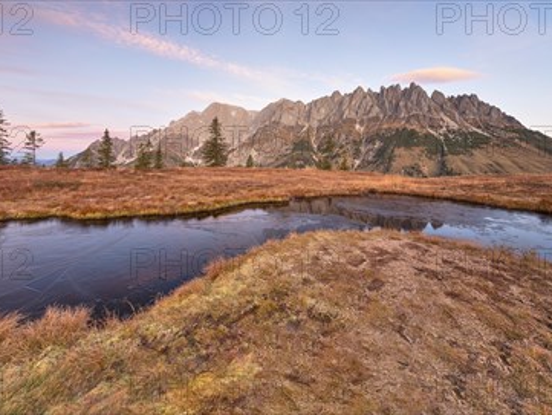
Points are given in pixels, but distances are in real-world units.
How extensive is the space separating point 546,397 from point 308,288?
7262 mm

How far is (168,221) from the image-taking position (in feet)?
98.3

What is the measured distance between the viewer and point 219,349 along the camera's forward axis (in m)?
8.62

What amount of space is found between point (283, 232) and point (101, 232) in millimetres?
13568

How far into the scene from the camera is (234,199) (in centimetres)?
4034

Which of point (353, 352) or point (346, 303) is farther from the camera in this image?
point (346, 303)

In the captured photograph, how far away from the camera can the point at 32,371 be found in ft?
23.7

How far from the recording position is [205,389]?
6.92 metres

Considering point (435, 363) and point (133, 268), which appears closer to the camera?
point (435, 363)

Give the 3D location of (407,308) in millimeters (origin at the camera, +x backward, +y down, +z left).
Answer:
(-11251, 3367, -4389)

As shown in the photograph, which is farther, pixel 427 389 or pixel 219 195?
pixel 219 195

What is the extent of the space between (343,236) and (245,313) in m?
11.9

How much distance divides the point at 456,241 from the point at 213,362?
1849cm

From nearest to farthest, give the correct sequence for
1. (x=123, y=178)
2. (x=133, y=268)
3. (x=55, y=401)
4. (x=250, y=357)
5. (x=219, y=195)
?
(x=55, y=401) → (x=250, y=357) → (x=133, y=268) → (x=219, y=195) → (x=123, y=178)

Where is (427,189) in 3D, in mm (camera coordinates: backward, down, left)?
(-57102, -3079, -25653)

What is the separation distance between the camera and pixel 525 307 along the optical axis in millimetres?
11583

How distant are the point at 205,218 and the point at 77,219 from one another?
10.7 meters

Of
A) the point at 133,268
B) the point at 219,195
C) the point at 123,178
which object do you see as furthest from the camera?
the point at 123,178

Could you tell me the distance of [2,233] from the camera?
2379cm

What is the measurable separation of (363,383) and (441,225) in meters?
26.8

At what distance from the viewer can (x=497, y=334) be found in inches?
382

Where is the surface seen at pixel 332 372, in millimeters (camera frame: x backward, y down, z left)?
(-7722, 3769, -1296)

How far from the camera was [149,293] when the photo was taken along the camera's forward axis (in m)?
14.4
